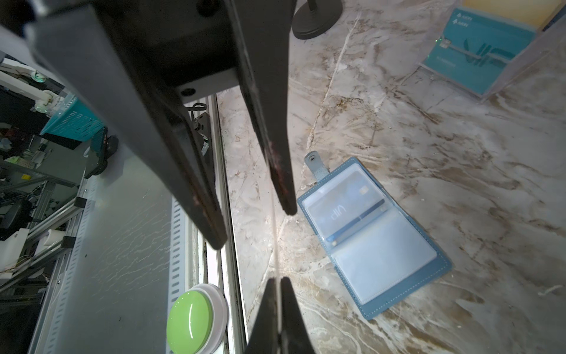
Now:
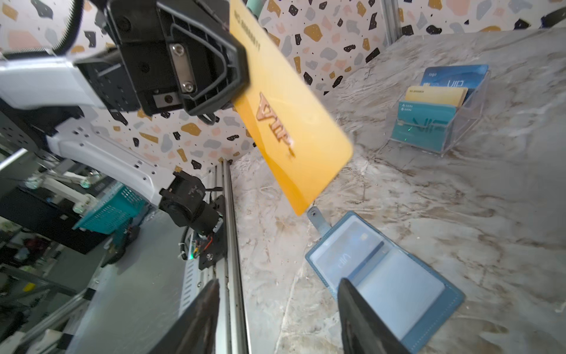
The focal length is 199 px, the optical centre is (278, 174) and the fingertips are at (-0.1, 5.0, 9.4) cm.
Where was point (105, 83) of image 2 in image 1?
out of view
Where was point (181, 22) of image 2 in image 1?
out of view
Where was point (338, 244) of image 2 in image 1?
[335, 194]
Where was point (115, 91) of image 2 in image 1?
out of view
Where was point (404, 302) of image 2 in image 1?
[392, 263]
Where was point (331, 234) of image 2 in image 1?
[328, 181]
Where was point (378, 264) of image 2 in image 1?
[373, 221]
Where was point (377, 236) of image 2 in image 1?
[378, 191]
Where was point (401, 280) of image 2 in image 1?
[394, 241]
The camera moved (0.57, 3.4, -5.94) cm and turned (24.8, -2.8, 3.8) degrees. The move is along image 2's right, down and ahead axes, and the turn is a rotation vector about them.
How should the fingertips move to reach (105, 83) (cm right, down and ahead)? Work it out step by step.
Match in image 1: out of view, so can't triangulate
Depth by eye ≈ 21.8 cm
Right of the camera ≈ -19.1 cm
Down from the camera ≈ -9.4 cm
Offset = (right, down, depth) - fingertips = (-19.1, -9.4, 21.8) - (-0.1, 5.0, 9.4) = (-19.0, -14.4, 12.4) cm
Between the fingers? no
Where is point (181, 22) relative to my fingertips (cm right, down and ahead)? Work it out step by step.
Match in image 1: out of view, so can't triangulate
Depth by eye ≈ 11.6 cm
Right of the camera ≈ -5.7 cm
Down from the camera ≈ -8.3 cm
Offset = (right, down, depth) - fingertips = (-5.7, -8.3, 11.6) - (-0.1, 5.0, 9.4) = (-5.6, -13.3, 2.2) cm
Between the fingers? no
